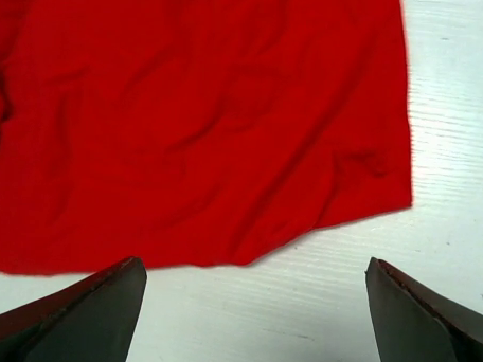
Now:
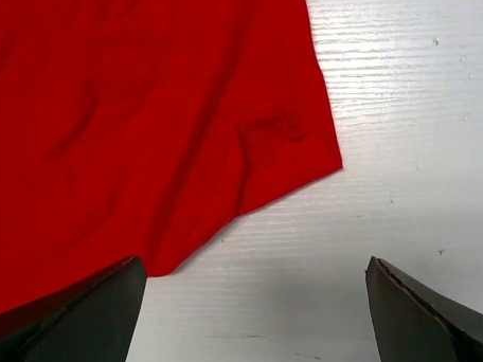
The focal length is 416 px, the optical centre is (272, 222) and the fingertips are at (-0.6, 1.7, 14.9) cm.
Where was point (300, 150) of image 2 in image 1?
[380, 184]
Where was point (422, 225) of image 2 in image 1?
[470, 269]
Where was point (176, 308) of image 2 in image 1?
[241, 298]
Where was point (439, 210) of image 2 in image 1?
out of view
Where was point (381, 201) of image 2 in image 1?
[439, 242]
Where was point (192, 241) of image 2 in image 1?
[271, 242]
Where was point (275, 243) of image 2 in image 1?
[340, 259]
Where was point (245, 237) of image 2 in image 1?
[316, 248]
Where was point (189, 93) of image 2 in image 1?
[298, 121]
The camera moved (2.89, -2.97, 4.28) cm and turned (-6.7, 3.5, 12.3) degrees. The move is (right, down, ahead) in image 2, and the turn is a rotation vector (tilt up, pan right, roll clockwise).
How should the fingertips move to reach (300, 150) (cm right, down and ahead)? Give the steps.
In image 1: (380, 184)
Lens distortion: small
With the camera's turn undone = (380, 184) rotated by (6.7, -3.5, -12.3) degrees = (340, 116)
Parallax in x = 340 - 300 = 40 px
Pixels from centre = 340 - 272 = 68 px
Depth = (focal length * move right - pixels from centre * move ahead) / parallax = (416 * 2.89 - 68 * 4.28) / 40 = (1202.24 - 291.04) / 40 = 911.2 / 40 = 22.8 cm
Right of the camera = (x - centre x) * depth / focal length = (300 - 272) * 22.8 / 416 = 1.5 cm
Down from the camera = (y - centre y) * depth / focal length = (150 - 222) * 22.8 / 416 = -3.9 cm
From the fingertips = (right, down, depth) - fingertips = (1.5, -3.9, 22.8) - (-0.6, 1.7, 14.9) = (2.1, -5.6, 7.9) cm
Between the fingers? no
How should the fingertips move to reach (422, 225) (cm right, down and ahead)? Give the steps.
In image 1: (470, 269)
Lens distortion: small
With the camera's turn undone = (470, 269) rotated by (6.7, -3.5, -12.3) degrees = (440, 181)
Parallax in y = 181 - 225 = -44 px
Pixels from centre = 181 - 222 = -41 px
Depth = (focal length * move down - pixels from centre * move ahead) / parallax = (416 * (-2.97) - (-41) * 4.28) / (-44) = (-1235.52 - (-175.48)) / (-44) = -1060.04 / (-44) = 24.1 cm
Right of the camera = (x - centre x) * depth / focal length = (422 - 272) * 24.1 / 416 = 8.7 cm
Down from the camera = (y - centre y) * depth / focal length = (225 - 222) * 24.1 / 416 = 0.2 cm
From the fingertips = (right, down, depth) - fingertips = (8.7, 0.2, 24.1) - (-0.6, 1.7, 14.9) = (9.3, -1.5, 9.2) cm
Between the fingers? no
